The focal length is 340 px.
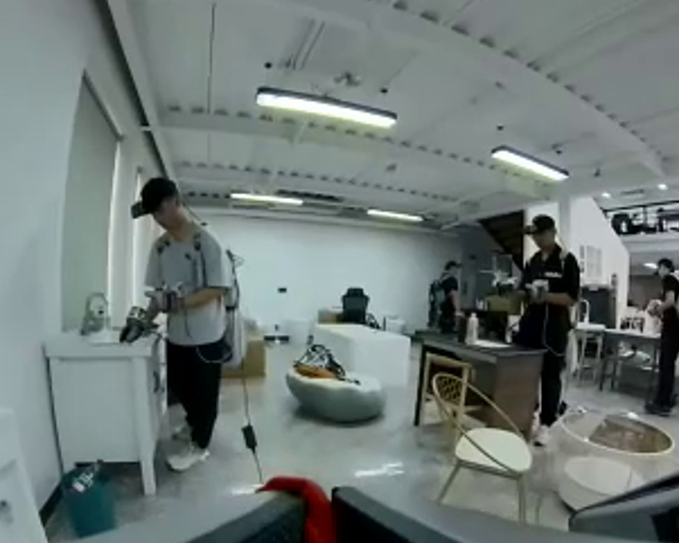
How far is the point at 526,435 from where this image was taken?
6.574 ft

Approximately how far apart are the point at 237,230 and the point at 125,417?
4.307 meters

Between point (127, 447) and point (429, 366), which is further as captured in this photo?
point (429, 366)

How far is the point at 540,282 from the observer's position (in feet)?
7.490

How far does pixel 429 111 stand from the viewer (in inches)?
128.70

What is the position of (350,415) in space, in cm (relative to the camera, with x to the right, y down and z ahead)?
(10.1, 114.5, 254.8)

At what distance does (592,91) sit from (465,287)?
143.21 inches

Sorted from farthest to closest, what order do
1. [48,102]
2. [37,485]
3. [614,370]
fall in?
[614,370] > [48,102] > [37,485]

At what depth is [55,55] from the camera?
1156 millimetres

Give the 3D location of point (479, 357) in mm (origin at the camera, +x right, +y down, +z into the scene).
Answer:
(880, 517, 2010)

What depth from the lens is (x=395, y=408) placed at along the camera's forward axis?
294.7cm

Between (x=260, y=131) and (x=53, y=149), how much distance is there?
2.442 m

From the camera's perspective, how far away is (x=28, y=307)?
109.5 cm

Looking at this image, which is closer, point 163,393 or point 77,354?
point 77,354

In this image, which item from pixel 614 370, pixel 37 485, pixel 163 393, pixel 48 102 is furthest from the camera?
pixel 614 370

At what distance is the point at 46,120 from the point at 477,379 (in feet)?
8.964

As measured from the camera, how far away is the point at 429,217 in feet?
18.213

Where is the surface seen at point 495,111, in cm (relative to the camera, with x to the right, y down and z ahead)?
(150.5, -157.4, 310.0)

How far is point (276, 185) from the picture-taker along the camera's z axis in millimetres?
5102

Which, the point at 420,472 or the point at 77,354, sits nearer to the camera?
the point at 77,354

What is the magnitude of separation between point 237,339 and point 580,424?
2048mm

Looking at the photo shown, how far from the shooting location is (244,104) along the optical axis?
10.508 feet

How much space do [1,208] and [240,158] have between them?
3.885 meters
